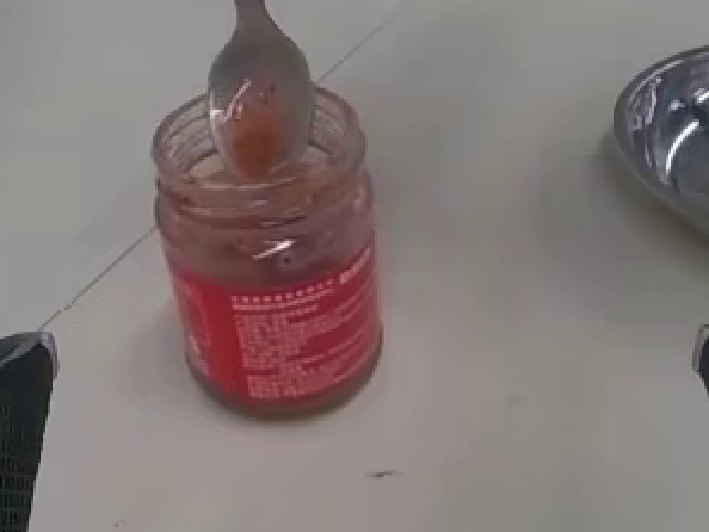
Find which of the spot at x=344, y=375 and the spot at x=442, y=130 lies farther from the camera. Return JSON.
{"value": "spot at x=442, y=130"}

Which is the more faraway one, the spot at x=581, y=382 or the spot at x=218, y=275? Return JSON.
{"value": "spot at x=581, y=382"}

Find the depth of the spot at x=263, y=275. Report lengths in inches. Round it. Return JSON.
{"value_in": 9}

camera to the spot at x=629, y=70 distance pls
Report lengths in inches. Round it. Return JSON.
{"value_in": 16}

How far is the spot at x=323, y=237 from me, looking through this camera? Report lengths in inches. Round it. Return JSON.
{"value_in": 9}

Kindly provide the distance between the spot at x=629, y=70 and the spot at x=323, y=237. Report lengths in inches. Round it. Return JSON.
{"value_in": 9}

